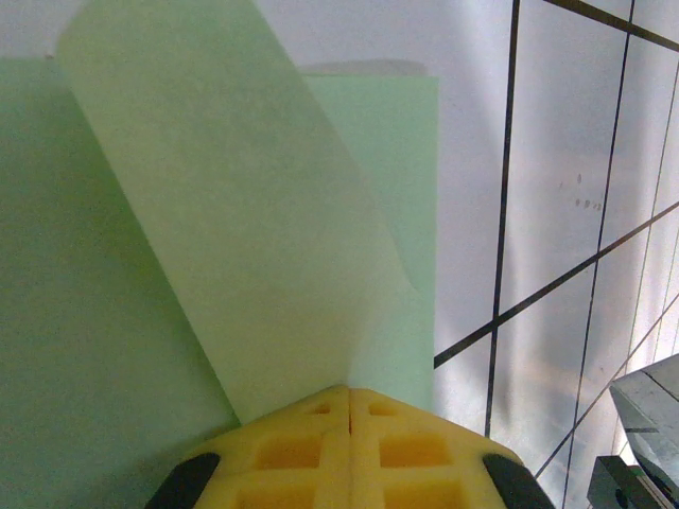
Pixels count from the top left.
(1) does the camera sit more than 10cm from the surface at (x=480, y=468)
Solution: No.
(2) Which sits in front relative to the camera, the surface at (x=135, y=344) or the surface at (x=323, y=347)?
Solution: The surface at (x=135, y=344).
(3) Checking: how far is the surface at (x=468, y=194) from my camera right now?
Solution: It's roughly 11.4cm from the lens.
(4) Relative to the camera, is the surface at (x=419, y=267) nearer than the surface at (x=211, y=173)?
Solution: No.
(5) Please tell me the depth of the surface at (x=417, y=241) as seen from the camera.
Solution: About 10.2cm from the camera.
